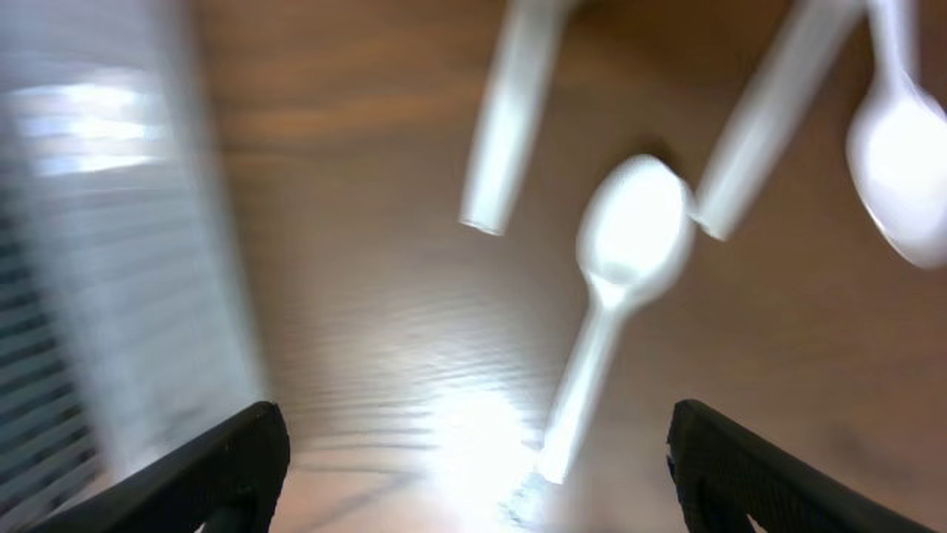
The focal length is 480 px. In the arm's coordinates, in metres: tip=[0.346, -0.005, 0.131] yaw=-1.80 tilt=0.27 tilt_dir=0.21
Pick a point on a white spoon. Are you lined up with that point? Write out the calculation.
White spoon: at (637, 236)
Where the gripper would land: (505, 282)
Error right in the image ≈ 0.061 m
Error up in the image ≈ 0.024 m
Image right, in the arm's axes = (cos(yaw), sin(yaw)) = (cos(-1.80), sin(-1.80)) = (-0.227, -0.974)
Image up, in the arm's axes = (-sin(yaw), cos(yaw)) = (0.974, -0.227)
Move = error right · image right + error up · image up = 0.061 · (-0.227, -0.974) + 0.024 · (0.974, -0.227) = (0.010, -0.065) m
Target = tip + move = (0.346, -0.005) + (0.010, -0.065) = (0.356, -0.070) m
Distance to move = √(0.010² + (-0.065)²) = 0.066 m
Lined up (within 0.02 m)? 0.066 ≥ 0.02, so no
